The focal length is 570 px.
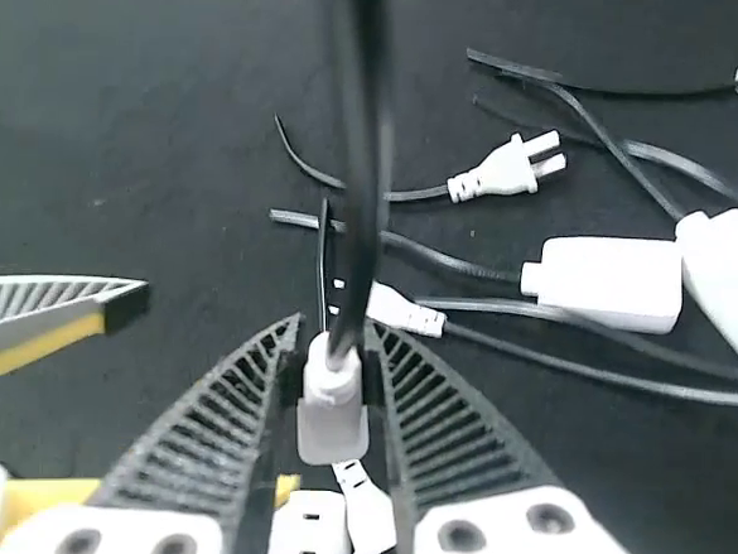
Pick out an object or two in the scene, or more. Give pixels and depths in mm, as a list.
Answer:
- white plug (332,406): 126 mm

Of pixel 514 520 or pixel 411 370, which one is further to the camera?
pixel 411 370

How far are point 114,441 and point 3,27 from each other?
0.482m

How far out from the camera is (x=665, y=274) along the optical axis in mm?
211

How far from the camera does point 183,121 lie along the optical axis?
1.261ft

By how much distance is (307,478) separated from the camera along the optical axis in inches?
9.42

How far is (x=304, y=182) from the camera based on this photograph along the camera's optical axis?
32.0 centimetres

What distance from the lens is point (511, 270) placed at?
25.2 cm

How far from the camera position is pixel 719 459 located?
0.194 m

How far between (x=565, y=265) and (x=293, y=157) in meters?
0.169

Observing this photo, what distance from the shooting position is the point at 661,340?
0.714 ft

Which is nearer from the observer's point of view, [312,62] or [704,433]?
[704,433]

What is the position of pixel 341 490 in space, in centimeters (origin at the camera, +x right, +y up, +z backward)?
(-1.1, -8.5, -23.2)

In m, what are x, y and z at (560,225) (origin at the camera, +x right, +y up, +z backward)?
(0.085, 0.023, -0.254)

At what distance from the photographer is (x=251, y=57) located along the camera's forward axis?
392 mm

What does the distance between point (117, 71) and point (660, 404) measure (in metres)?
0.432

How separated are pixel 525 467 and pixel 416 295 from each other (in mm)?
176

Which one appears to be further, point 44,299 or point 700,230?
point 700,230
